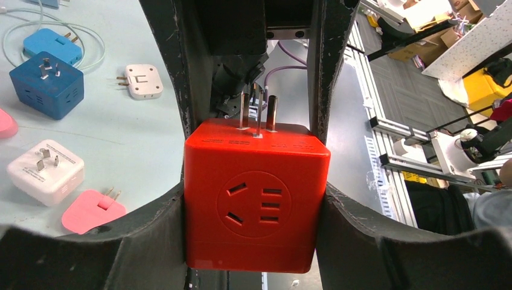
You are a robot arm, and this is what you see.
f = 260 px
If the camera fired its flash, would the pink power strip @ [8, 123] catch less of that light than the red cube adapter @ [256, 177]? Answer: yes
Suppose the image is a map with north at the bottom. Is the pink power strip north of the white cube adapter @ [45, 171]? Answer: no
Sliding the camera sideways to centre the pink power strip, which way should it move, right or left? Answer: left
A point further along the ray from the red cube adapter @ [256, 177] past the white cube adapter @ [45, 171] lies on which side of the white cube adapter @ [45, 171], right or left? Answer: left
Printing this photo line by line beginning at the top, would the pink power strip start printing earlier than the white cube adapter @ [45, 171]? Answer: yes
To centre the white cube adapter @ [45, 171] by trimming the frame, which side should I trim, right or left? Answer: right
